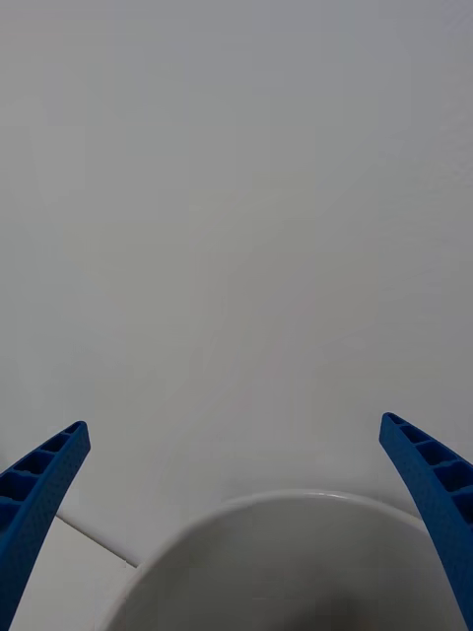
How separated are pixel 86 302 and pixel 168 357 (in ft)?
0.29

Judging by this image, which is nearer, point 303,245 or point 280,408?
point 303,245

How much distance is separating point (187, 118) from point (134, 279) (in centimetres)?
11.6

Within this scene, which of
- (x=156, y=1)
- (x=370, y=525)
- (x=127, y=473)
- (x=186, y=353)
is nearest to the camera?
(x=156, y=1)

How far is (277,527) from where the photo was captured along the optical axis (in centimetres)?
23.9

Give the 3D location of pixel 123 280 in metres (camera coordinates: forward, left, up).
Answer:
(0.286, 0.082, 0.027)

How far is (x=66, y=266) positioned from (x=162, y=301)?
0.10 m

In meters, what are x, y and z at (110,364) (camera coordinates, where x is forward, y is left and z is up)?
(0.329, 0.106, -0.041)

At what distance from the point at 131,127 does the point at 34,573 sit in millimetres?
500

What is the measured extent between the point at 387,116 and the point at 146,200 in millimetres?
151

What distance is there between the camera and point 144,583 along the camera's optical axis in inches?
7.83

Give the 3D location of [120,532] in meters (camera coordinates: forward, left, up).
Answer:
(0.447, 0.133, -0.252)

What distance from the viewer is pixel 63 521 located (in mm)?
520

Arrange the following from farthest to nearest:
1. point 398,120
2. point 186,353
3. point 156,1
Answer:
point 186,353, point 156,1, point 398,120

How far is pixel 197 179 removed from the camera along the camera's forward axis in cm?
22.7

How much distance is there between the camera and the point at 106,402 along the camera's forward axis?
0.35 m

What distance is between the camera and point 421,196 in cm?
17.2

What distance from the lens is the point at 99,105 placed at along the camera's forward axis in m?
0.24

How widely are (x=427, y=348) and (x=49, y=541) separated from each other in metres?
0.52

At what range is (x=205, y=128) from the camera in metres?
0.21

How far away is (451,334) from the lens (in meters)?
0.18

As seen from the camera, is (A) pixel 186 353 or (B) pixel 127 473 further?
(B) pixel 127 473

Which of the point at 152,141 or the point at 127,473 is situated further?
the point at 127,473
